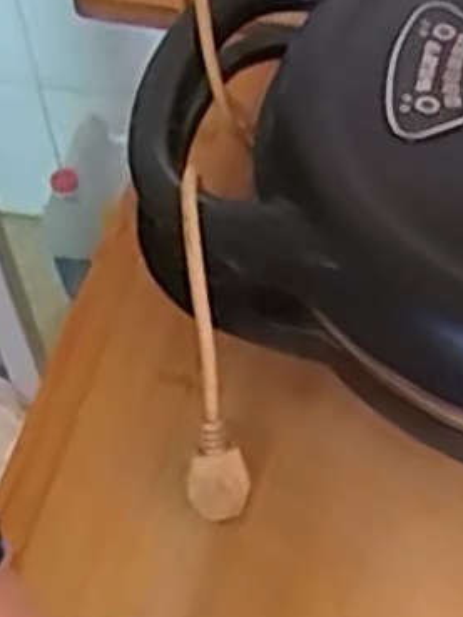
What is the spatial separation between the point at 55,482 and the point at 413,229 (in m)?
0.26

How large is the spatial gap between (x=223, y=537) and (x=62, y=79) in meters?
1.02

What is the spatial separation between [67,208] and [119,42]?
24.4 cm

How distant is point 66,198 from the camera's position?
150.1 centimetres

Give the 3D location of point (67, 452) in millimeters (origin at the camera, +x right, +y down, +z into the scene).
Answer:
(-94, 84, 665)

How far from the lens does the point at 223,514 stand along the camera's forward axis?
58.1 cm

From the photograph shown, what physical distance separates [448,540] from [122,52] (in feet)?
3.22

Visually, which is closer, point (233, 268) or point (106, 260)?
point (233, 268)

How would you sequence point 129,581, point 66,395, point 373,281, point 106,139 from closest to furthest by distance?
point 373,281 < point 129,581 < point 66,395 < point 106,139

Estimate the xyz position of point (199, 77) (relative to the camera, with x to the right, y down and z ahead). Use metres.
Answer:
(-0.017, -0.133, 0.671)

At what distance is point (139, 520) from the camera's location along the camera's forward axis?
0.62 metres

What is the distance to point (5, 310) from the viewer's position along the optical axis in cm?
128.8

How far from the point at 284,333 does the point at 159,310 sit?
0.12 metres

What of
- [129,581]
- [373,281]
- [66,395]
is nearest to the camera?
[373,281]

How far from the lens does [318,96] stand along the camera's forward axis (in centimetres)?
62.4

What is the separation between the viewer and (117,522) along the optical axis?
0.63 metres

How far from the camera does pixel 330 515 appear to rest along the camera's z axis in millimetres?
597

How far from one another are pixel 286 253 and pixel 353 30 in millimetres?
178

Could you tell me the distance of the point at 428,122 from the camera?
583mm

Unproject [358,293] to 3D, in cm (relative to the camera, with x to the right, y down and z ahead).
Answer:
(6.0, -0.7, 52.7)

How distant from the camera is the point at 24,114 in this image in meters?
1.56

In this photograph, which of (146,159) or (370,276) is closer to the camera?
(370,276)

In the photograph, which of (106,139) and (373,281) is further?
(106,139)
